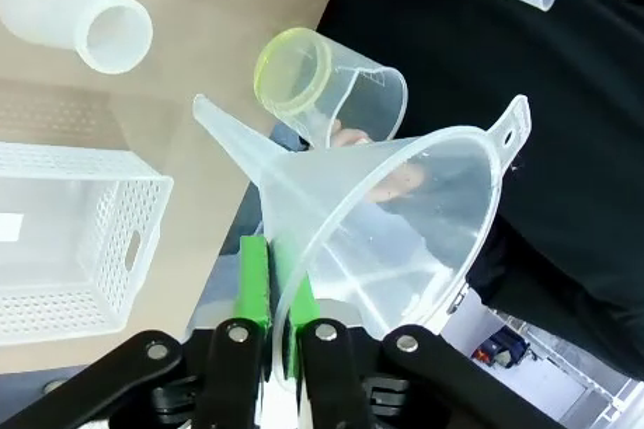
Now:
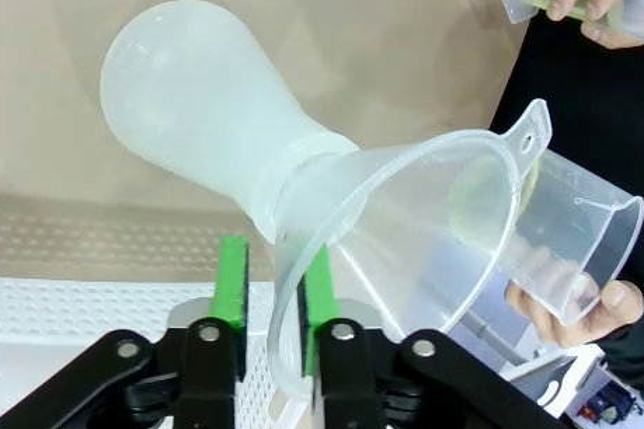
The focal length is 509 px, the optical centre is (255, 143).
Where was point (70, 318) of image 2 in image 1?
out of view
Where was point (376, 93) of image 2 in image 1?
[208, 2]
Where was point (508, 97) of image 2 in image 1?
[331, 16]
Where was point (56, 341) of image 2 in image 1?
out of view
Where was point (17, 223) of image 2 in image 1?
out of view
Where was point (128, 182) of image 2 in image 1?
[13, 62]
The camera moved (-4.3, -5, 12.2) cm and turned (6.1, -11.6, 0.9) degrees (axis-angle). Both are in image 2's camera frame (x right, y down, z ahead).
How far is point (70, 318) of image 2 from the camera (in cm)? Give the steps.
Match in image 1: out of view, so can't triangulate
Estimated depth ~ 29.0 cm
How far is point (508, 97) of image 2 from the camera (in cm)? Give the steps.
Match in image 1: (331, 16)
Lens distortion: too large to triangulate
Estimated depth ~ 48.0 cm
